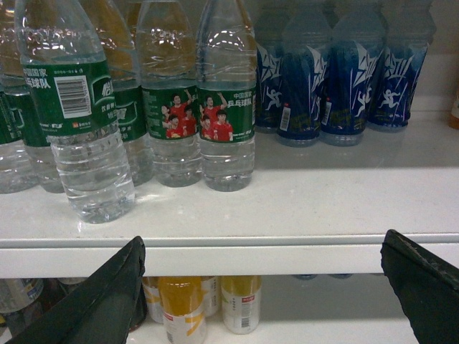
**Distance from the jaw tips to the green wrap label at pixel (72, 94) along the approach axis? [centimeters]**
14.2 cm.

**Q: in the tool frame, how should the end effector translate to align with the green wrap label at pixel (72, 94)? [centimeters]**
13.3 cm left, 1.7 cm up.

